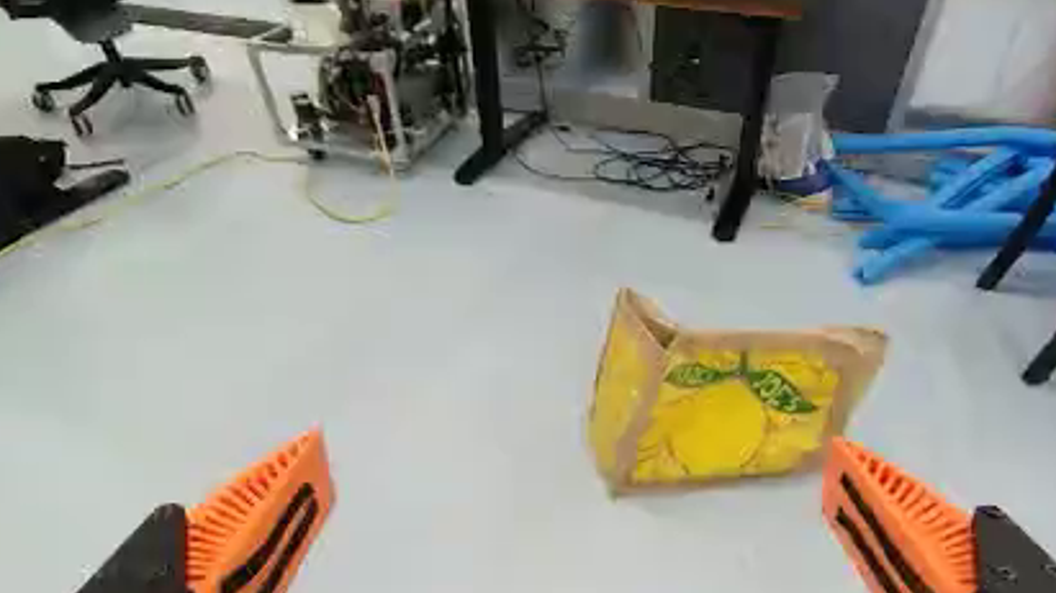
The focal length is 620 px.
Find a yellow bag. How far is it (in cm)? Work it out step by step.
Pixel: (695, 406)
Edge pixels: (593, 386), (844, 427)
Span in pixels = √((844 − 593)² + (427 − 386)²) = 254 px
True span ≈ 46.1 cm
Depth = focal length × true span ÷ span in pixels = 620 × 46.1 ÷ 254 = 112.5 cm
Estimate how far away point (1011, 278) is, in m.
1.620
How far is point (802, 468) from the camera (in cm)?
116.9
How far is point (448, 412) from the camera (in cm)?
128.1
